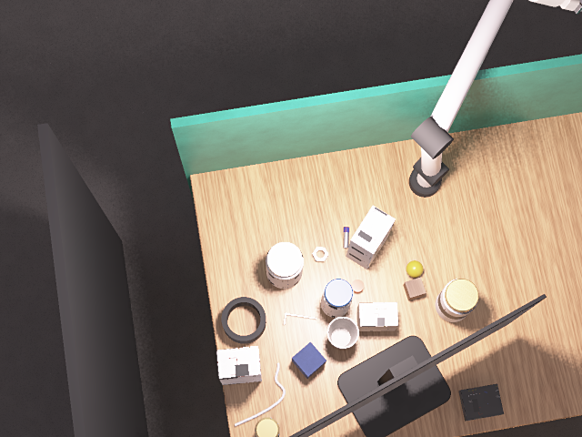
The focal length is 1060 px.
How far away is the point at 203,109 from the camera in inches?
126.07

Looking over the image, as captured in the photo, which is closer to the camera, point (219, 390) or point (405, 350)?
point (405, 350)

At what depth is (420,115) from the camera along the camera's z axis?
93.78 inches

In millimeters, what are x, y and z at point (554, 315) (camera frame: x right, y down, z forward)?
(608, 224, 2448)

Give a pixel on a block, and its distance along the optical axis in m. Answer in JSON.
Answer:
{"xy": [414, 289], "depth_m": 2.421}

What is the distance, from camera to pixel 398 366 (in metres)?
2.14

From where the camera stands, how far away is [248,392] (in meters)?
2.40

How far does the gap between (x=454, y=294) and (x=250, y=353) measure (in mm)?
462

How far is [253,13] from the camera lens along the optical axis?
328.2 centimetres

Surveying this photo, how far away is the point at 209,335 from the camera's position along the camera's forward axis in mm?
3035

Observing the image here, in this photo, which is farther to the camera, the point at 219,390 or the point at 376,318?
the point at 219,390

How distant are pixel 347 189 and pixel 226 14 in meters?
1.00

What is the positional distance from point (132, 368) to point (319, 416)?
669mm

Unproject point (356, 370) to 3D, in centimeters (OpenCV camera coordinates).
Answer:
(14.7, 34.3, 240.2)

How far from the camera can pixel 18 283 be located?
10.056ft

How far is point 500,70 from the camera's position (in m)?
2.23

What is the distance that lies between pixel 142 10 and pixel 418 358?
149.6cm
